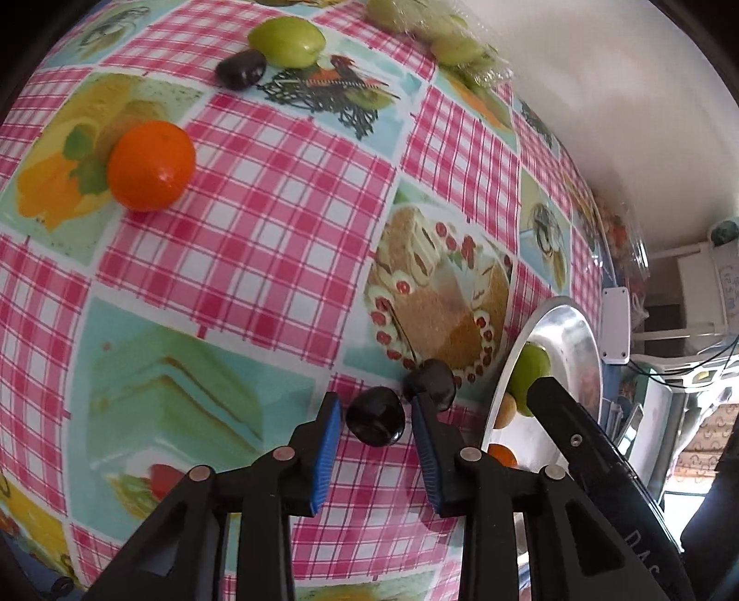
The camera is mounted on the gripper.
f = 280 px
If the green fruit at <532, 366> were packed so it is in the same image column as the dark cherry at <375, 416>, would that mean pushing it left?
yes

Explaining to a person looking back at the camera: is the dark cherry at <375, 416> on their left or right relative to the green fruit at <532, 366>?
right

